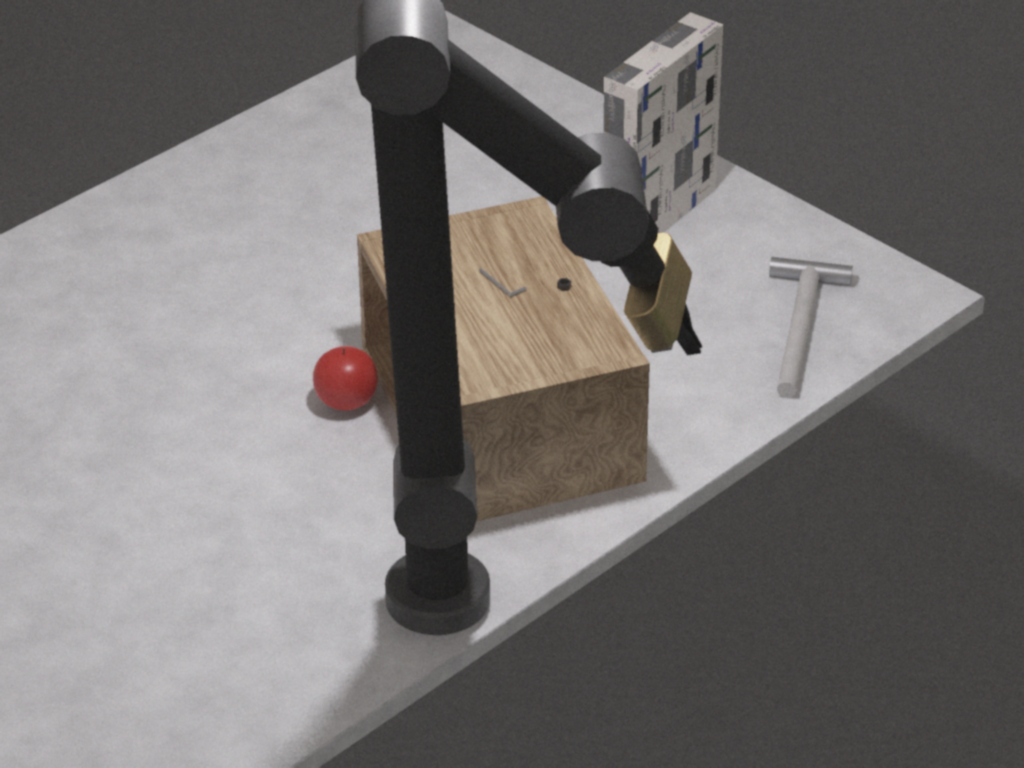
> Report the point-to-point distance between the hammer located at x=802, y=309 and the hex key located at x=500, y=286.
0.46 metres
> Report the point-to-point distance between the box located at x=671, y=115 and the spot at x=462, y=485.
0.83 metres
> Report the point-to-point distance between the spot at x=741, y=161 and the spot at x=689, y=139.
1.62 metres
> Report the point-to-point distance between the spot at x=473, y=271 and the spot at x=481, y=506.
0.31 metres
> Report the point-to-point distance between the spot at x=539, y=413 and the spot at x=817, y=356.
0.49 metres
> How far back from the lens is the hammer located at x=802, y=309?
3.70 metres
